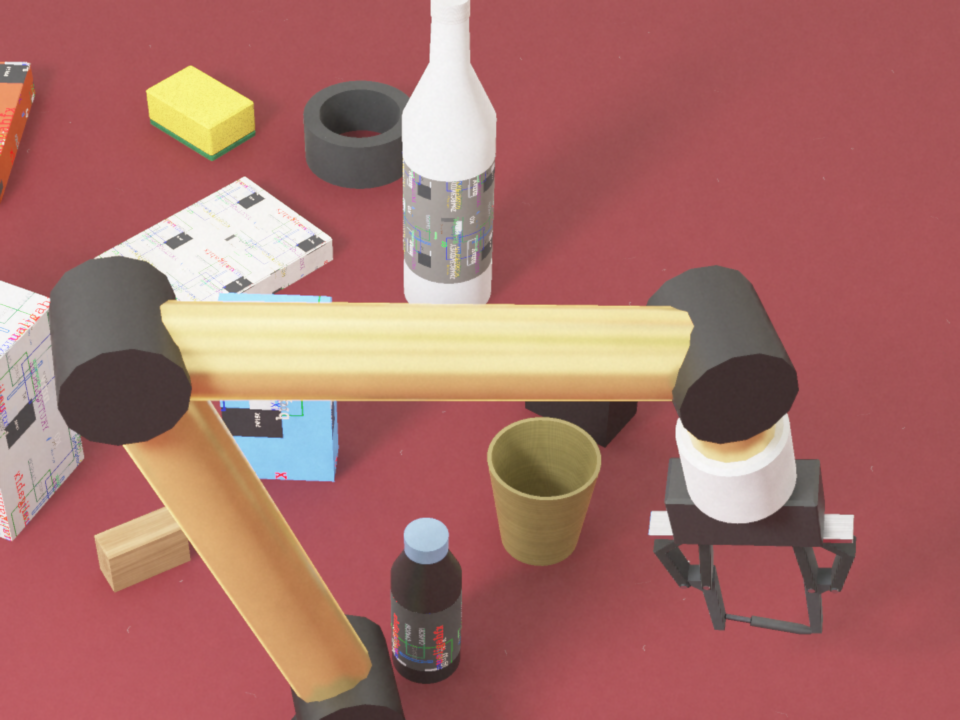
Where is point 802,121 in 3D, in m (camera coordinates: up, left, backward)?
(0.233, -0.315, -1.854)

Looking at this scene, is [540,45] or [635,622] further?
[540,45]

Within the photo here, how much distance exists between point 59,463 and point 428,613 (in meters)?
0.351

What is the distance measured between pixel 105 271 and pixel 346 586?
491 mm

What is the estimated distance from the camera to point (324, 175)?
1766 mm

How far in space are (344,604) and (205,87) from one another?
0.617 metres

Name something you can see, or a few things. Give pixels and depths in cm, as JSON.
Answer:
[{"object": "cup", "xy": [542, 472], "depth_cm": 145.4}]

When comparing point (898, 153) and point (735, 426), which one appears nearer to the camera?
point (735, 426)

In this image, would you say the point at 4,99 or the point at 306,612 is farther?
the point at 4,99

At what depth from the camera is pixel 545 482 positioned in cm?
145.9

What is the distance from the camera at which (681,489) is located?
115.9cm

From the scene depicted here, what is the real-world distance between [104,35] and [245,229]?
37.9cm

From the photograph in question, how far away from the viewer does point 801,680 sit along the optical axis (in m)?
1.363

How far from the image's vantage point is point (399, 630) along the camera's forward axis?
132.5cm

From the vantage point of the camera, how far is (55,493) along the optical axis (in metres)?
1.480

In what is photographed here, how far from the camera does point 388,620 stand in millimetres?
1395

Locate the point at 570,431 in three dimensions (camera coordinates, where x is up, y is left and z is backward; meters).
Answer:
(-0.054, -0.068, -1.424)

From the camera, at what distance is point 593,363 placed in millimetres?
1016
